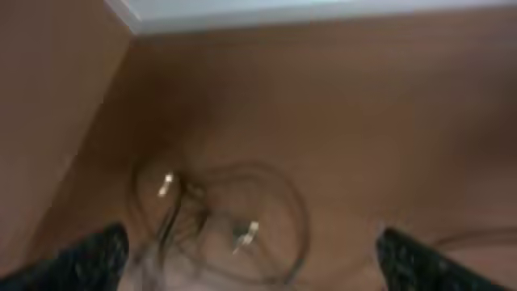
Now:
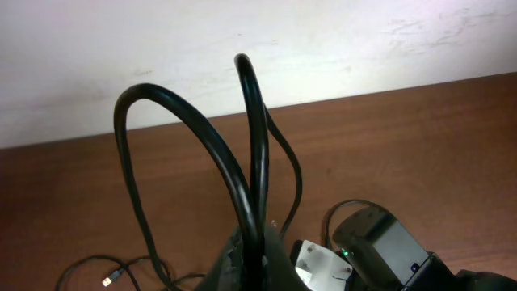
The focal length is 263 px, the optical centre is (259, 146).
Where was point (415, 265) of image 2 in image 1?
moved
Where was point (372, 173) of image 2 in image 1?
out of view
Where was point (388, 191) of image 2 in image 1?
out of view
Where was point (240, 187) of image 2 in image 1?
moved
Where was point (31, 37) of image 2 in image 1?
out of view
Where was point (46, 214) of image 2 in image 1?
[184, 103]
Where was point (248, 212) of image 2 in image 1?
moved
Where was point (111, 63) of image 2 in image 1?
out of view
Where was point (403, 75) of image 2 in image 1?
out of view
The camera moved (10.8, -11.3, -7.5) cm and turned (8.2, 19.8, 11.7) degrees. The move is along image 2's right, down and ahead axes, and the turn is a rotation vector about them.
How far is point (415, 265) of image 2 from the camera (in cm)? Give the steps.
Match in image 1: it moved, so can't triangulate
Depth ≈ 22.4 cm
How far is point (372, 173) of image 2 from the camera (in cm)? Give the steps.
Match in image 1: out of view, so can't triangulate
Depth ≈ 57.1 cm
